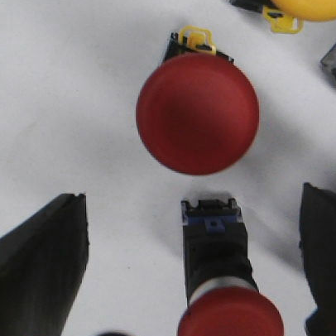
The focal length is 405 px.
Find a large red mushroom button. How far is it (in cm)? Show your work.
Pixel: (198, 113)
Edges: (148, 77), (255, 137)
Size in pixels = sqrt((255 - 148)^2 + (137 - 77)^2) = 123 px
Real size: about 3.8 cm
Depth = focal length * real size / size in pixels = 405 * 3.8 / 123 = 12.5 cm
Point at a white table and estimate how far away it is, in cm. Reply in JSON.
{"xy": [27, 69], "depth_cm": 19.2}
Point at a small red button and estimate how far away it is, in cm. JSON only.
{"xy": [219, 292], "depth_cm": 14.4}
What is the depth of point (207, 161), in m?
0.128
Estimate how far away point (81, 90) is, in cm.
19.6
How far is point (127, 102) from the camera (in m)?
0.199
